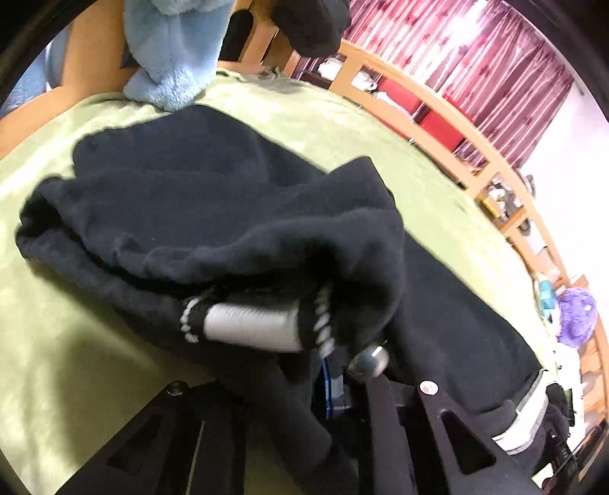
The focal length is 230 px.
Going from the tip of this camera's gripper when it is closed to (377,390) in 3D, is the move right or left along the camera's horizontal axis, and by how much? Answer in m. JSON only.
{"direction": "right", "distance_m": 0.026}

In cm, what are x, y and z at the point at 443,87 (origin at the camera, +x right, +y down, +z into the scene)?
(121.8, -150.7, 127.3)

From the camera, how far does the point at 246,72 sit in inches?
20.09

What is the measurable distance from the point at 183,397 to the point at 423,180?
62.1 centimetres

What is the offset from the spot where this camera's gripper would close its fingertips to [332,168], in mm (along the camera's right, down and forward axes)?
(44, -167, 170)

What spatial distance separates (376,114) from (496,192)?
1318 millimetres

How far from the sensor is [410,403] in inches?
2.52

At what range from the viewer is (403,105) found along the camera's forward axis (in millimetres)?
1439

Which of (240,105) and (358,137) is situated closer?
(240,105)

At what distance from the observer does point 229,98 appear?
0.33 m

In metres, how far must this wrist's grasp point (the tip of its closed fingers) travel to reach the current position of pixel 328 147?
0.31

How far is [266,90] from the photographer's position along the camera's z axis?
451 millimetres

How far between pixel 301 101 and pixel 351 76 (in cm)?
34.9

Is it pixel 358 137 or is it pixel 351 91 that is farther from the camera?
pixel 351 91

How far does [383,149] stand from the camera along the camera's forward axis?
0.51 metres

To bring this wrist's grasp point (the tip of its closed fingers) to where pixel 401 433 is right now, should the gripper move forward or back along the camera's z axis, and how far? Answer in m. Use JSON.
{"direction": "back", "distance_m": 0.083}

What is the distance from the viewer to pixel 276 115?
0.35 metres

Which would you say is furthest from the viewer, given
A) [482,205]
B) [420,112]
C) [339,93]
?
[420,112]

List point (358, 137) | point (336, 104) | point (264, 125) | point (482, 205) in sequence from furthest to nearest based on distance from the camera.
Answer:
point (482, 205) → point (336, 104) → point (358, 137) → point (264, 125)

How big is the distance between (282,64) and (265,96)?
1.387 ft

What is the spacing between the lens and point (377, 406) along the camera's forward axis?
6.0 centimetres

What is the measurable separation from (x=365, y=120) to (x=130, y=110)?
0.66m

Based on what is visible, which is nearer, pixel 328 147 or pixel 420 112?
pixel 328 147

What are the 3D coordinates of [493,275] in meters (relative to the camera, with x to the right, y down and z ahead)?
(0.439, 0.024, 0.398)

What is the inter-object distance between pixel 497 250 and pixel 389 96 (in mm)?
1556

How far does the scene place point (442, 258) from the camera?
29.4 centimetres

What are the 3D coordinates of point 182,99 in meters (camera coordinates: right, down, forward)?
(-0.177, -0.248, 0.254)
